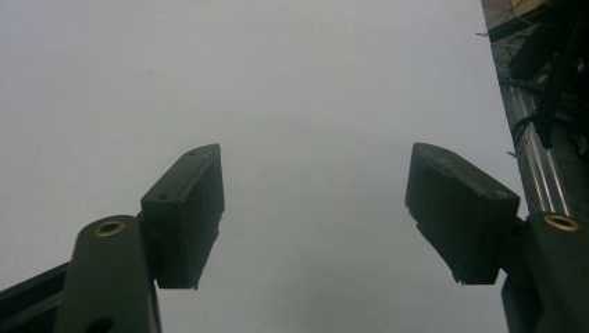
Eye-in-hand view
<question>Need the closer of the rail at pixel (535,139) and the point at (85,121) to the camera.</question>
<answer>point at (85,121)</answer>
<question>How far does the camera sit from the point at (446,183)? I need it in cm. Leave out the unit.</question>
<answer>8.3</answer>
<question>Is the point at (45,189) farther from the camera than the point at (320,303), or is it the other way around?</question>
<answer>point at (45,189)</answer>
